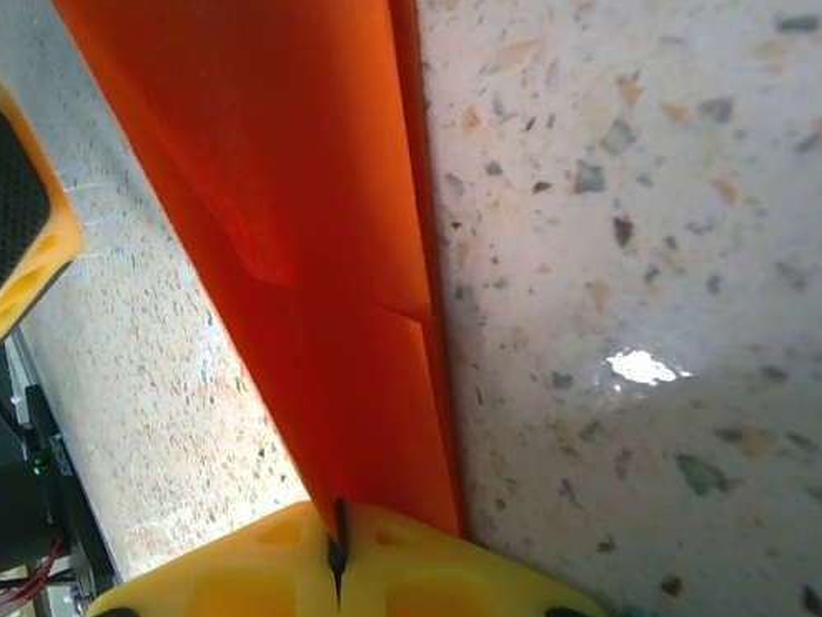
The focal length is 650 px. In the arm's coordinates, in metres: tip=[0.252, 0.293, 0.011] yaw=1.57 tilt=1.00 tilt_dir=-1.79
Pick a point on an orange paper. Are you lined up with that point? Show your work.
Orange paper: at (238, 22)
Going straight down, the gripper lands at: (387, 518)
Error right in the image ≈ -0.021 m
Error up in the image ≈ 0.071 m
Image right, in the arm's axes = (cos(yaw), sin(yaw)) = (cos(1.57), sin(1.57)) = (0.001, 1.000)
Image up, in the arm's axes = (-sin(yaw), cos(yaw)) = (-1.000, 0.001)
Move = error right × image right + error up × image up = -0.021 × (0.001, 1.000) + 0.071 × (-1.000, 0.001) = (-0.071, -0.021) m
Target = tip + move = (0.252, 0.293) + (-0.071, -0.021) = (0.181, 0.272) m
Distance to move = √((-0.071)² + (-0.021)²) = 0.074 m
Lined up (within 0.02 m)? 0.074 ≥ 0.02, so no
